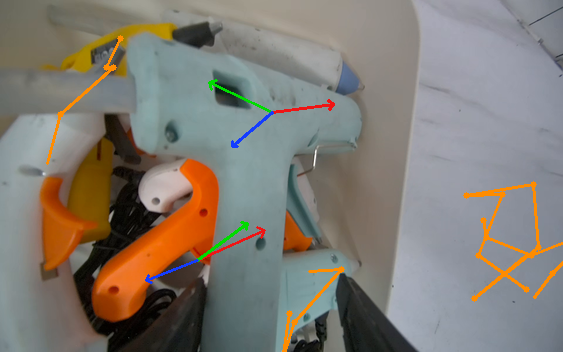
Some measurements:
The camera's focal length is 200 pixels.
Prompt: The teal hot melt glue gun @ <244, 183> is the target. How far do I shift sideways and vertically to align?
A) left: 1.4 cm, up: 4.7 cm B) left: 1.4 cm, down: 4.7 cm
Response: A) left: 1.4 cm, up: 4.7 cm

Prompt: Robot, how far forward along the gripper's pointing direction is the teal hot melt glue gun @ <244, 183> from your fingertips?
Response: 1.2 cm

